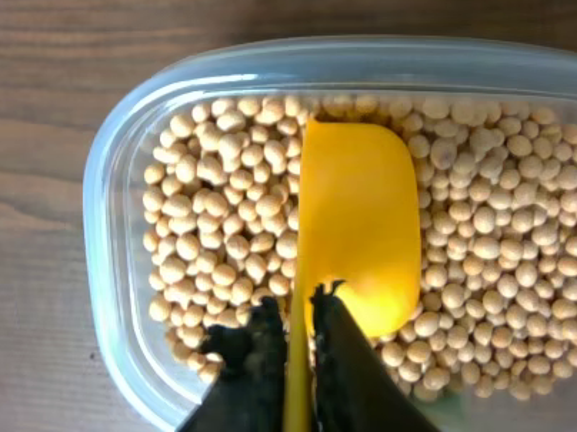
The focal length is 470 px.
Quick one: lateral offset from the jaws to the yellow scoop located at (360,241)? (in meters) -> Approximately 0.018 meters right.
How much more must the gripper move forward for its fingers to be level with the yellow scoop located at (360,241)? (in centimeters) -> 2.2 centimeters.
